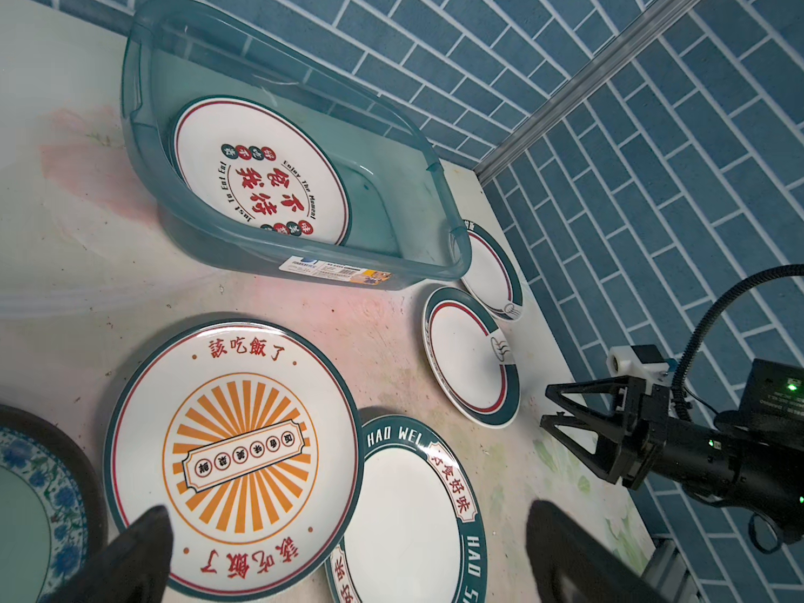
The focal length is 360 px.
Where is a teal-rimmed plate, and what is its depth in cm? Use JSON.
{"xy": [410, 552], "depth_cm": 32.2}
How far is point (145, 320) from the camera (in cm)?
27.6
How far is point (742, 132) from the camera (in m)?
0.542
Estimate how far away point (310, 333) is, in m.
0.358
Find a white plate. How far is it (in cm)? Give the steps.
Location: (234, 430)
Edges: (105, 473), (359, 448)
Size in the image = sqrt((359 - 105)^2 + (473 - 448)^2) = 255 px
True size: about 17.9 cm
Depth = focal length * true size / size in the image = 360 * 17.9 / 255 = 25.3 cm
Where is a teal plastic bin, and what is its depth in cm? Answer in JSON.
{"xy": [374, 149], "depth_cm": 56.1}
